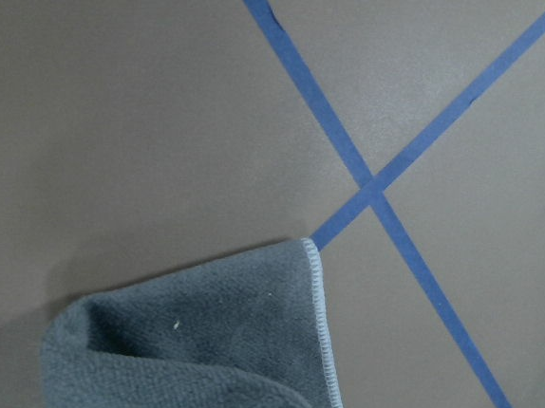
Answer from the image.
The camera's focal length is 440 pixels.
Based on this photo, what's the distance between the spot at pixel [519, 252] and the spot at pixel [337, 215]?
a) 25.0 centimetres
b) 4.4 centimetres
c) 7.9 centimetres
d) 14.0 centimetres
d
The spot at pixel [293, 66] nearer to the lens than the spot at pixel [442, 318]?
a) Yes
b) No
a
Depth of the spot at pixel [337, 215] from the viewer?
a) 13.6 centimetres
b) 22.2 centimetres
b
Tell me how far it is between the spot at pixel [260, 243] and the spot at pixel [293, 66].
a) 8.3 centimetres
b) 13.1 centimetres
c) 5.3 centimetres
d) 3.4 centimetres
a
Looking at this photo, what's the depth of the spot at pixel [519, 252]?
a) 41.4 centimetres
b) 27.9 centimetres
b
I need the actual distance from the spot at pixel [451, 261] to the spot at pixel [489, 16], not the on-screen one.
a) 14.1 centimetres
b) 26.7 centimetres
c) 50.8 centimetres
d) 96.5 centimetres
a
